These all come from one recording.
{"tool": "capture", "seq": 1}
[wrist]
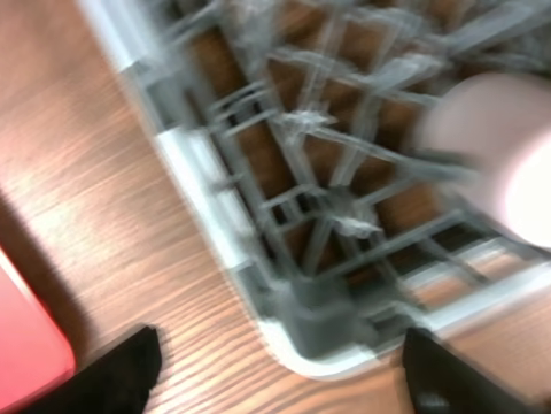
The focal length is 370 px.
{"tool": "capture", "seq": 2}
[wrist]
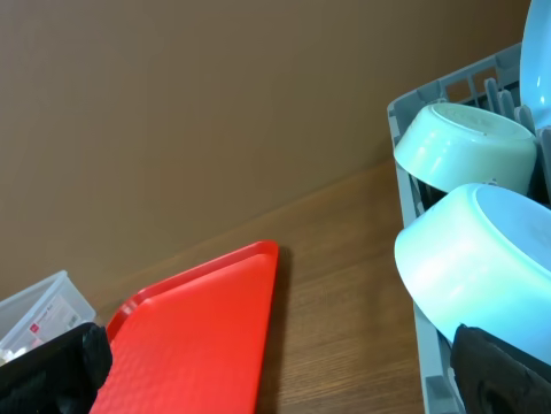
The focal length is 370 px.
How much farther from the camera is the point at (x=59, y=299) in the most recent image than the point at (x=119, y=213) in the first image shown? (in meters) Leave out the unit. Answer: 0.321
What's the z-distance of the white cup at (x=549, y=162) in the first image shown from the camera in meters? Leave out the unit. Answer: 0.139
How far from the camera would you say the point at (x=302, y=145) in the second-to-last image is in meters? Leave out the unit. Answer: 0.253
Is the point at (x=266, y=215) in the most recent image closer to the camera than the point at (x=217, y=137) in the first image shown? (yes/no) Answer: no
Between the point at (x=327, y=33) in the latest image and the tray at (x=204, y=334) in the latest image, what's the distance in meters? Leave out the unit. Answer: 0.431
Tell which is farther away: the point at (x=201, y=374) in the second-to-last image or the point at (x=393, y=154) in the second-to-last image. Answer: point at (x=201, y=374) in the second-to-last image
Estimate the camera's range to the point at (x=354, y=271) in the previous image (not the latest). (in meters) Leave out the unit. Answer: 0.270
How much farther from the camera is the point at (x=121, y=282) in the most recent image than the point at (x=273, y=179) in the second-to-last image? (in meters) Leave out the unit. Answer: 0.478
